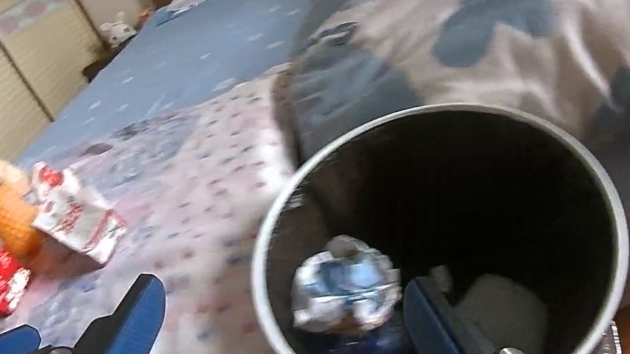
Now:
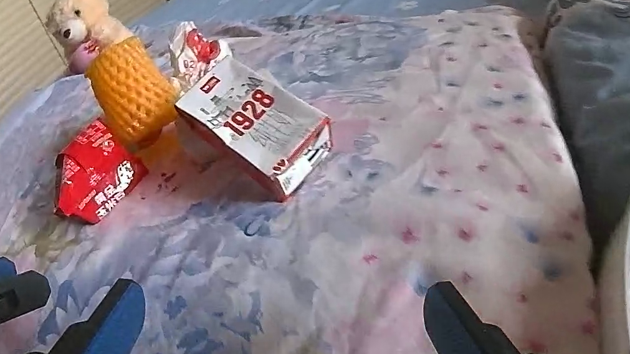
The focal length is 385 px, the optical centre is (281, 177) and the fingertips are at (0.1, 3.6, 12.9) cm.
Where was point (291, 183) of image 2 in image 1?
[102, 254]
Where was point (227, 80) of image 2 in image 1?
[58, 201]
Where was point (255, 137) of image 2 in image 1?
[76, 233]
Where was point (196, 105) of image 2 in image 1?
[43, 222]
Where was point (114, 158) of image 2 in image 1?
[12, 268]
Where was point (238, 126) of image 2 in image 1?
[67, 228]
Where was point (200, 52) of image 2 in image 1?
[51, 182]
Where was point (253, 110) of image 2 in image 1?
[73, 216]
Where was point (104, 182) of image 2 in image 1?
[9, 285]
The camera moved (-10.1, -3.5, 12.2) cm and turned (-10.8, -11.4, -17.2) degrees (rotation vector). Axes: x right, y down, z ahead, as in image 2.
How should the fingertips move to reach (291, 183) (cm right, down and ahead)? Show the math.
Same point in image 1: (102, 254)
Lens distortion: too large to triangulate
Estimated depth ≈ 20.6 cm
Right of the camera = (x - centre x) * depth / focal length = (291 - 281) * 20.6 / 385 = 0.5 cm
Down from the camera = (y - centre y) * depth / focal length = (183 - 177) * 20.6 / 385 = 0.3 cm
Offset = (right, down, depth) - fingertips = (0.5, 0.3, 20.6) - (0.1, 3.6, 12.9) = (0.4, -3.3, 7.7) cm
Between the fingers? no
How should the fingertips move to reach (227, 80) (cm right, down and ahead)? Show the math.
Same point in image 1: (58, 201)
Lens distortion: too large to triangulate
Estimated depth ≈ 22.4 cm
Right of the camera ≈ -3.3 cm
Down from the camera ≈ -5.8 cm
Offset = (right, down, depth) - fingertips = (-3.3, -5.8, 22.4) - (0.1, 3.6, 12.9) = (-3.4, -9.4, 9.5) cm
Between the fingers? no
